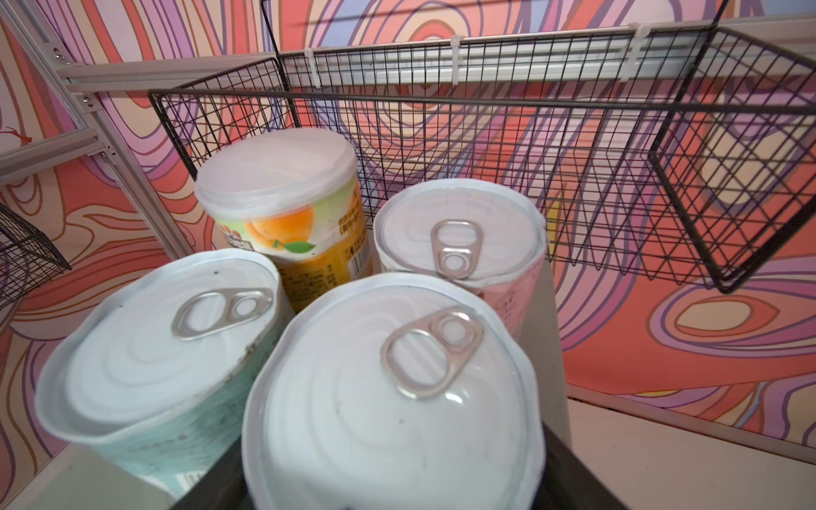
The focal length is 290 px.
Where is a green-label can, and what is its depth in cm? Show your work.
Position in the image: (388, 398)
Opposite edges: (251, 391), (537, 391)
Size in pixels = 537 − 251 = 286 px
Physical size ≈ 7.5 cm
Distance from the camera = focal length × physical size / size in pixels = 290 × 7.5 / 286 = 7.6 cm
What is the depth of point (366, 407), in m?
0.07
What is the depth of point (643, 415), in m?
0.44
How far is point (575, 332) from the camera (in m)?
0.44
